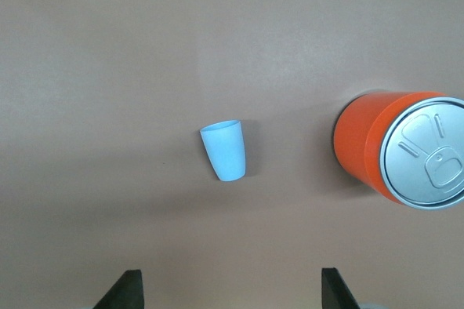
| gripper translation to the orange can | 25 cm right / 5 cm up / 27 cm forward |
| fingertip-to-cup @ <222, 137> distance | 41 cm |
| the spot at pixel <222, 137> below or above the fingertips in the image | above |
